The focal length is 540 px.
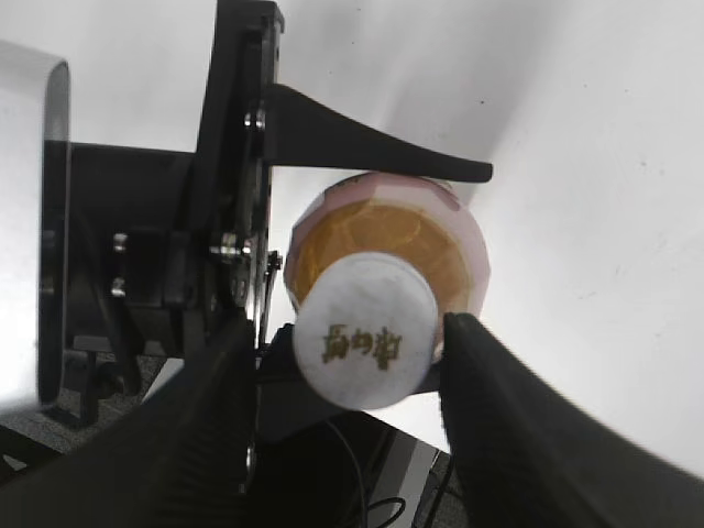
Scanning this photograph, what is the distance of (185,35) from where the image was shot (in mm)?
327

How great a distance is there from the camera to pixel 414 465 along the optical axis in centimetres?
85.5

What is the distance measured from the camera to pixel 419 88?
1.019 ft

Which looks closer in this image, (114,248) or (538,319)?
(114,248)

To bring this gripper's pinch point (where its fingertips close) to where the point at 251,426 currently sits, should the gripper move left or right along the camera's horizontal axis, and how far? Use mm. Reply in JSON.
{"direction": "left", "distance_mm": 20}

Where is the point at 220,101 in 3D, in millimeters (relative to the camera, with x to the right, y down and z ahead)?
(-41, -43, 164)

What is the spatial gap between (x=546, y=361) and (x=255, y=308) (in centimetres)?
21.0

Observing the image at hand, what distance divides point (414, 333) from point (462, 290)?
0.154 ft

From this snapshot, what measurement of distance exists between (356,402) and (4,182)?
0.077 metres

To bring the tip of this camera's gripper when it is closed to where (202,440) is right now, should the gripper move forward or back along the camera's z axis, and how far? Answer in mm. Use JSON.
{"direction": "back", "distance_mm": 41}

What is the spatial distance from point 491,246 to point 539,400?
9.64 inches

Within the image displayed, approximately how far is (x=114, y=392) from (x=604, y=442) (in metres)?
0.194

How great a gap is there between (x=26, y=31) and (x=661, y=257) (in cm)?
40.7

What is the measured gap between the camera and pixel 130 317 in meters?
0.157

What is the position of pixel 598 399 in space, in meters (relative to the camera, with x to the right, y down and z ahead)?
(0.147, 0.094, 0.327)

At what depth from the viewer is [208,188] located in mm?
158

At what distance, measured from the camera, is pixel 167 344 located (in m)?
0.165

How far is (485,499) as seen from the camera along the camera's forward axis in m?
0.088

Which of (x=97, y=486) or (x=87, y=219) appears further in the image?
(x=87, y=219)

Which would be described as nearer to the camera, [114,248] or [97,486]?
[97,486]

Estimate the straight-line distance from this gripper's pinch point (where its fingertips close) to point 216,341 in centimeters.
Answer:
3.2

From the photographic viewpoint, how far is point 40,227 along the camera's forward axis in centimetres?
9.8

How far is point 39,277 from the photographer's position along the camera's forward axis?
0.099 m

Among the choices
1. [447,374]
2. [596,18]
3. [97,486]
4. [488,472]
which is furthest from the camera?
[596,18]

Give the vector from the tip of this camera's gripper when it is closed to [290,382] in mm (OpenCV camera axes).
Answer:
(-19, 17, 46)

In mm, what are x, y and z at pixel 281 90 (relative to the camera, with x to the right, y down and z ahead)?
(-21, -45, 157)

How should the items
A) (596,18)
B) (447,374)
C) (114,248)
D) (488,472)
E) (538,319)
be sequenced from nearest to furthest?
(488,472) → (447,374) → (114,248) → (596,18) → (538,319)
